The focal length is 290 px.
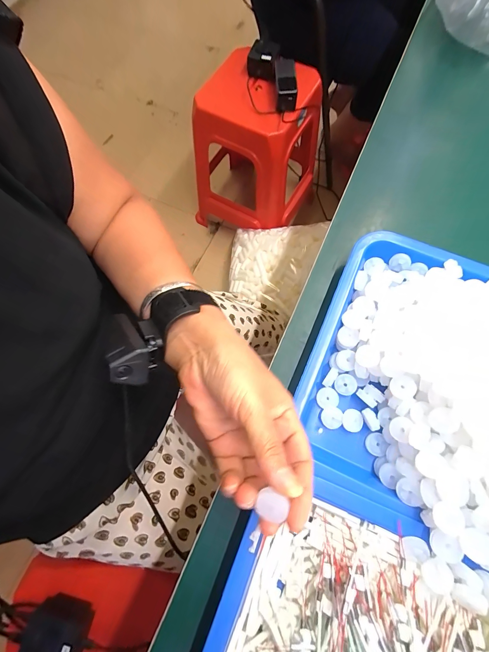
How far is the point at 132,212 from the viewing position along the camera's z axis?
28.9cm

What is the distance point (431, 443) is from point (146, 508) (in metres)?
0.376

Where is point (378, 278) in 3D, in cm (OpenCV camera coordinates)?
(14.7, -5.2, 31.3)

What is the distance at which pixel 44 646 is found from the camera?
408 millimetres

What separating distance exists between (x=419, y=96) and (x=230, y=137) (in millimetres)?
563

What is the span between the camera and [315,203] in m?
1.365

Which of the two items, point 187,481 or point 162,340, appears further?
point 187,481

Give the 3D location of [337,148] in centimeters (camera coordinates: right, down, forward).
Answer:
(44.4, -85.0, 137.4)

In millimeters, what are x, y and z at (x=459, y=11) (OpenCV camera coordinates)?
(349, -510, 464)

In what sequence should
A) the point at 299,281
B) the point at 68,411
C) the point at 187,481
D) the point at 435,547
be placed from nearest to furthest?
1. the point at 435,547
2. the point at 68,411
3. the point at 187,481
4. the point at 299,281

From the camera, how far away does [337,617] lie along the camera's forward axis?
0.686 feet

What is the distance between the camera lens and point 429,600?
216mm

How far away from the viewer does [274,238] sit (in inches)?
39.32

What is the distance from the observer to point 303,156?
4.054 ft

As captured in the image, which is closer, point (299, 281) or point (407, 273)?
point (407, 273)

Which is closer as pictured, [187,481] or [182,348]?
[182,348]

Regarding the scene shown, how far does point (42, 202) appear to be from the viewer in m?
0.224

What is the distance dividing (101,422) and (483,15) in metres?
0.826

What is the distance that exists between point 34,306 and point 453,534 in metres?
0.346

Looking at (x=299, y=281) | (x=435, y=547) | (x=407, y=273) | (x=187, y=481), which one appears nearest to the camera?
(x=435, y=547)

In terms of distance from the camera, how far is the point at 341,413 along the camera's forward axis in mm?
277

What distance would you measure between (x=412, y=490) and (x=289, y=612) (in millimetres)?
139

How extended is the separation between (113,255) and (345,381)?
10.40 inches
